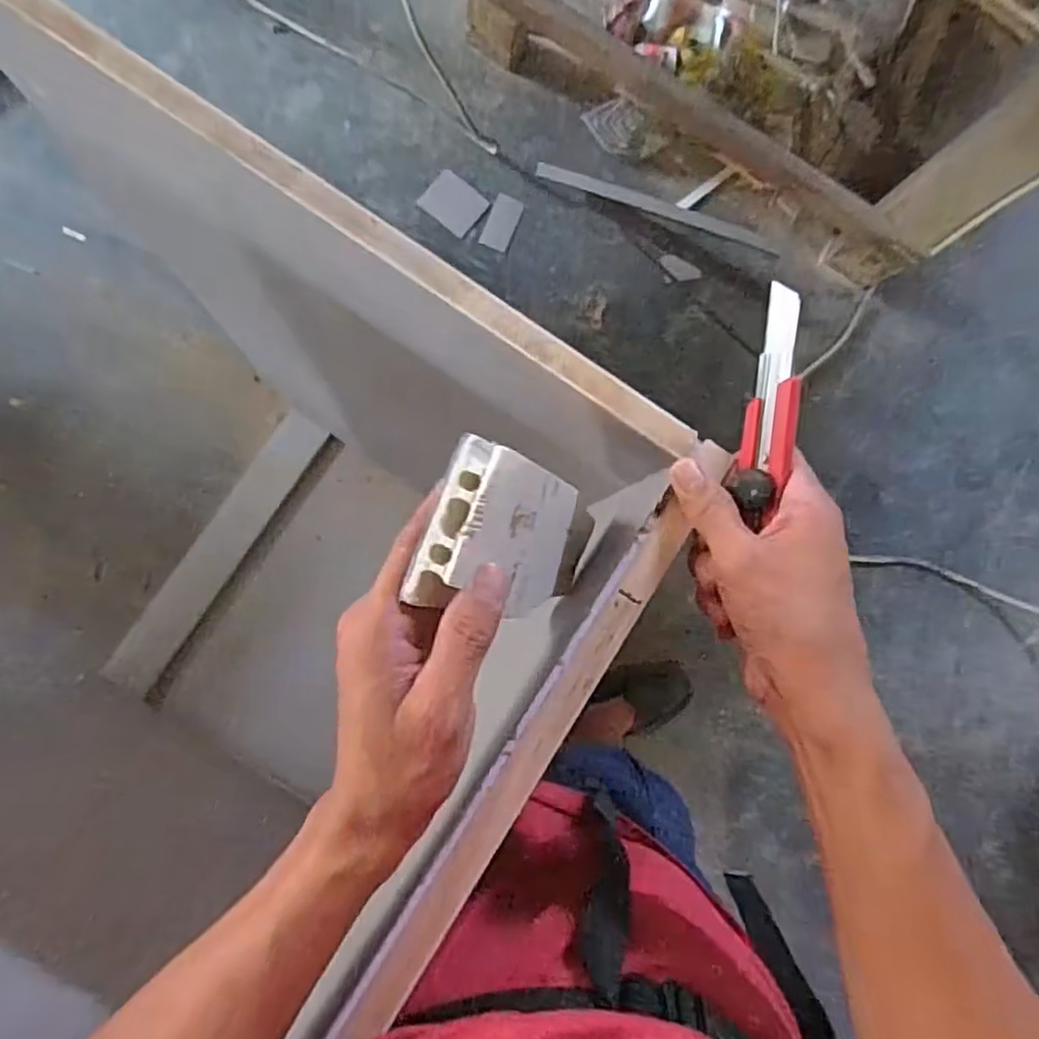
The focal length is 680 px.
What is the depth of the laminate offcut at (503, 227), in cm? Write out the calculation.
Opposite edges: (512, 197), (490, 249)
Real size ≈ 11.4 cm
Apparent size = √((512 - 490)² + (249 - 197)²) = 56 px
Depth = focal length × real size / apparent size = 680 × 11.4 / 56 = 138.4 cm
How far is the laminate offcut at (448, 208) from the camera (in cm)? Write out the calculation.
Opposite edges: (428, 185), (476, 223)
Real size ≈ 12.2 cm
Apparent size = √((476 - 428)² + (223 - 185)²) = 61 px
Depth = focal length × real size / apparent size = 680 × 12.2 / 61 = 136.0 cm
